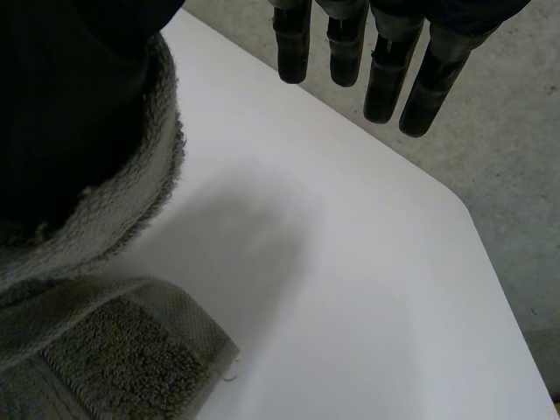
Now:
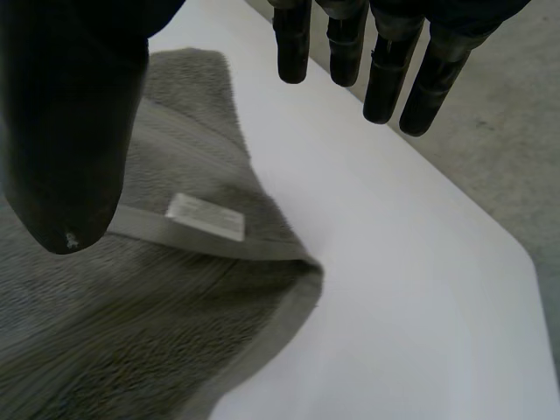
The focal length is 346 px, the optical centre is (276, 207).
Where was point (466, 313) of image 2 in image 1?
[422, 274]
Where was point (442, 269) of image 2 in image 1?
[387, 230]
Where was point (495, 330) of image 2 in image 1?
[453, 284]
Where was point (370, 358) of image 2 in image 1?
[328, 364]
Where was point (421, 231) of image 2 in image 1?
[357, 192]
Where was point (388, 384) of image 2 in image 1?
[358, 393]
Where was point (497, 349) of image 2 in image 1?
[460, 305]
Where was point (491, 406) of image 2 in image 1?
[470, 374]
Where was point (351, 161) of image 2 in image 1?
[264, 126]
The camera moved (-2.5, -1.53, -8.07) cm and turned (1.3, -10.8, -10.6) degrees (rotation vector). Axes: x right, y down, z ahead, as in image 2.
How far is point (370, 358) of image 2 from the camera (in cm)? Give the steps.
In image 1: (328, 364)
Lens distortion: small
Without the rotation = (328, 364) rotated by (-1.3, 10.8, 10.6) degrees = (365, 393)
Shift in y = 393 - 358 = 35 px
Pixels from centre = 393 - 207 = 186 px
Depth = (focal length × move down - pixels from centre × move ahead) / shift = (346 × (-1.53) - 186 × (-8.07)) / 35 = (-529.38 - (-1501.02)) / 35 = 971.64 / 35 = 27.8 cm
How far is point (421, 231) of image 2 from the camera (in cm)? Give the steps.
In image 1: (357, 192)
Lens distortion: small
Without the rotation = (357, 192) rotated by (-1.3, 10.8, 10.6) degrees = (430, 222)
Shift in x = 430 - 421 = 9 px, too small to triangulate
Depth ≈ 45.3 cm
